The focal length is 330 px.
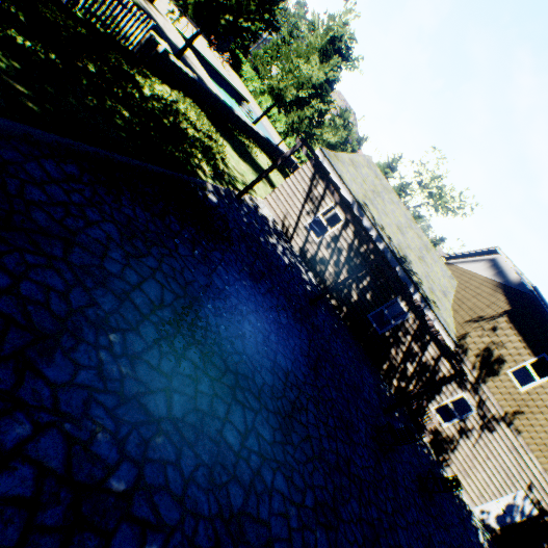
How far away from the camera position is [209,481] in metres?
4.25

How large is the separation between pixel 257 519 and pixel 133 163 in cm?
718

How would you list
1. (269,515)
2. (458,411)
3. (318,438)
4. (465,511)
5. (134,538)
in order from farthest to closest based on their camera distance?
1. (458,411)
2. (465,511)
3. (318,438)
4. (269,515)
5. (134,538)

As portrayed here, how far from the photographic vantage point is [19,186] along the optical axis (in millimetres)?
4774

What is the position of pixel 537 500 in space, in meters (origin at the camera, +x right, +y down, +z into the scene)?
(11.32, 9.75, 13.17)

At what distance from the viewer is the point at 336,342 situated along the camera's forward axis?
39.6ft

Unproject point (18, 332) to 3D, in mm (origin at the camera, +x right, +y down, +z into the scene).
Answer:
(-2617, 608, 3583)

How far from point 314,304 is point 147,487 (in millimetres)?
9625

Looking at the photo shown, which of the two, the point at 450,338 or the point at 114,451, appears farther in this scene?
the point at 450,338

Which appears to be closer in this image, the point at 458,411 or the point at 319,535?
the point at 319,535

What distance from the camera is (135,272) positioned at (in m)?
5.58

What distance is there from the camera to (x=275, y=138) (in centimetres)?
3738

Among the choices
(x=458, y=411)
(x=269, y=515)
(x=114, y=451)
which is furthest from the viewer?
(x=458, y=411)

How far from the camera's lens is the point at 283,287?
10937mm

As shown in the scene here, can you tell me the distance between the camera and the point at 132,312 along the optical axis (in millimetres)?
4999

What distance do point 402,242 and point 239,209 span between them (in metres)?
9.66

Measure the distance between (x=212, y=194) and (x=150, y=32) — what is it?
664cm

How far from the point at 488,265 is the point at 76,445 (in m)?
23.8

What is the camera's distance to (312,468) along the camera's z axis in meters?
6.19

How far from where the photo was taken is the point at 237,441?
5.08 meters

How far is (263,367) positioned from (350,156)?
16.3 meters

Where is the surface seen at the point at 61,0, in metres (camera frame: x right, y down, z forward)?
(-5.92, -7.66, 10.12)

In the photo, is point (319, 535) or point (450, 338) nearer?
point (319, 535)
